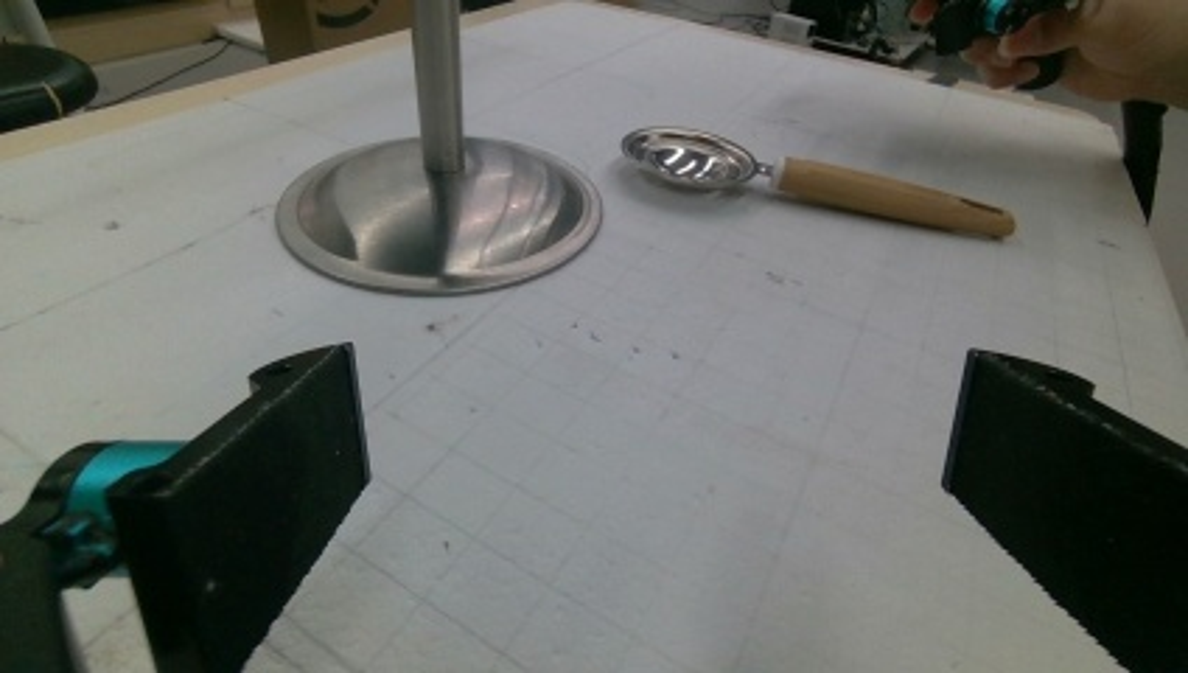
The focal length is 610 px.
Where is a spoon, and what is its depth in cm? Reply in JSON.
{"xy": [696, 161], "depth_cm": 33.2}
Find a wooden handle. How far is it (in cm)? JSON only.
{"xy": [830, 186], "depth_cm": 31.3}
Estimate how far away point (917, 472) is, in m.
0.189
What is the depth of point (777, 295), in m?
0.257
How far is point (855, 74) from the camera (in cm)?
52.2
